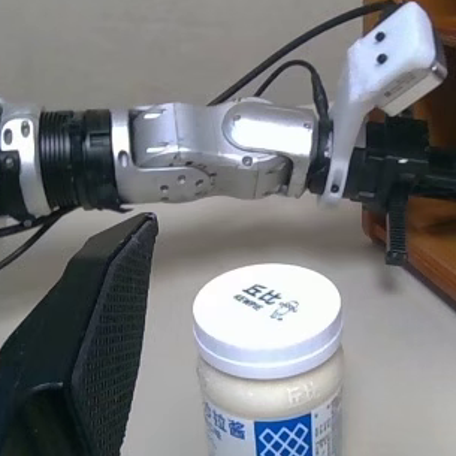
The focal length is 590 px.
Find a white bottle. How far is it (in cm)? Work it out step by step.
Pixel: (266, 317)
Edges: (201, 382), (342, 377)
Apparent size = √((342 − 201)² + (382 − 377)²) = 141 px
True size ≈ 5.3 cm
Distance = focal length × true size / apparent size = 590 × 5.3 / 141 = 22.2 cm
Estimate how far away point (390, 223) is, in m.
0.352
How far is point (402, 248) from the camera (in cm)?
34.7
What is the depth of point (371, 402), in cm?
30.1
